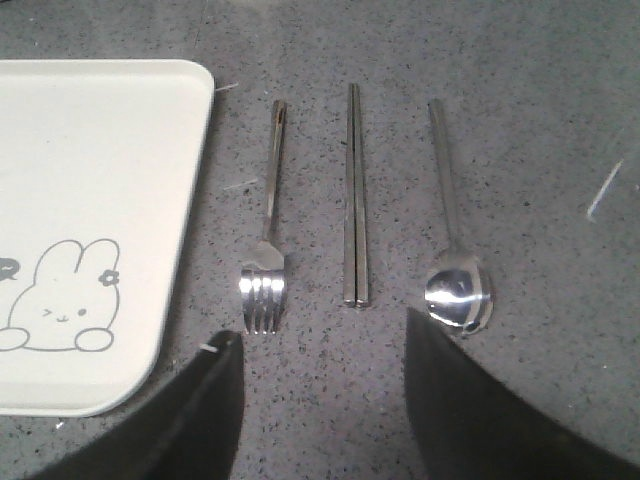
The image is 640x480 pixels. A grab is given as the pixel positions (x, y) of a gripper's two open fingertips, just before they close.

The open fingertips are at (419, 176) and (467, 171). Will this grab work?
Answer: Yes

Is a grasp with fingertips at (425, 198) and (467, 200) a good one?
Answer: Yes

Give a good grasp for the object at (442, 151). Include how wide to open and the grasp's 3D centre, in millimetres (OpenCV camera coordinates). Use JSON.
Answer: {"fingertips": [[422, 184], [467, 183]], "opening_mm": 29, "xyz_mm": [82, -29, 318]}

